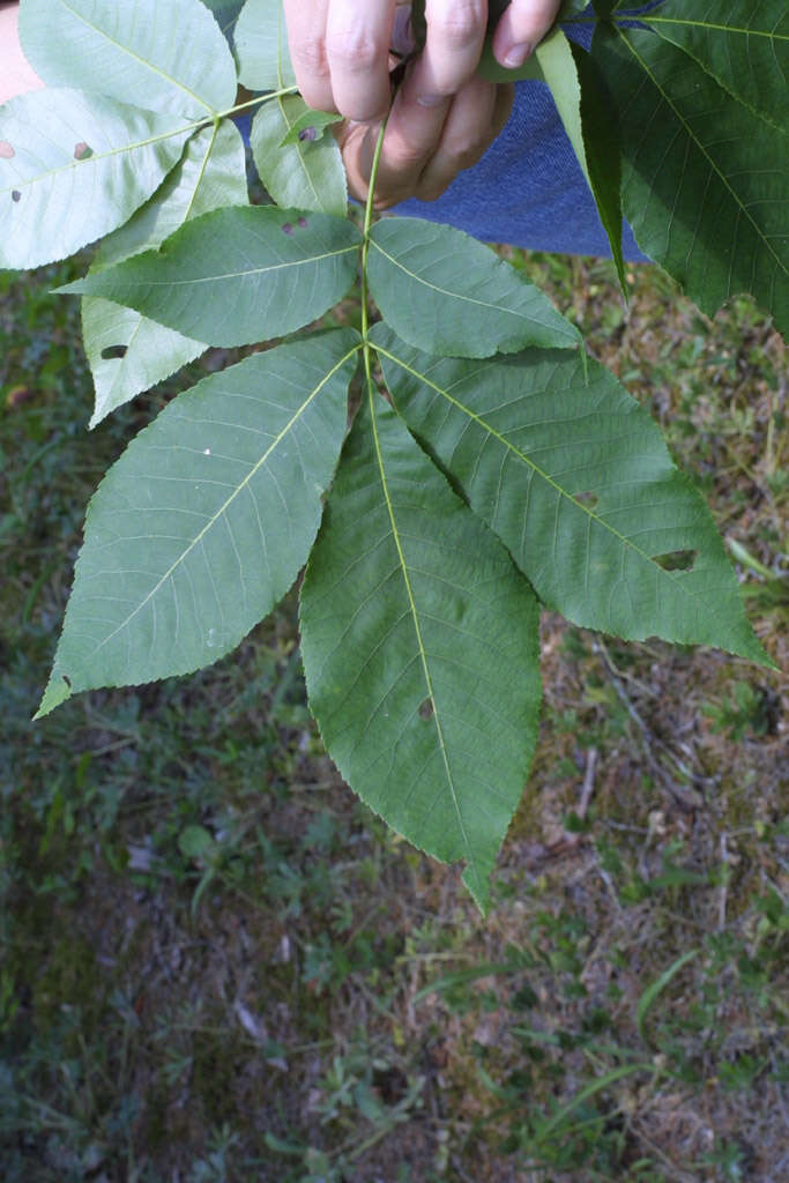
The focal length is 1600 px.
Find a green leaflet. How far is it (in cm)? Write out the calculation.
Location: (422, 650)
Endpoints: (367, 406), (482, 906)
Size in the image = √((482 - 367)² + (906 - 406)²) = 513 px
True size ≈ 15.8 cm
Depth = focal length · true size / size in the image = 1600 · 15.8 / 513 = 49.3 cm
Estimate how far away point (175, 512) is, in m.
0.496
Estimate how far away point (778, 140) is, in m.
0.480
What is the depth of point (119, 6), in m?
0.543
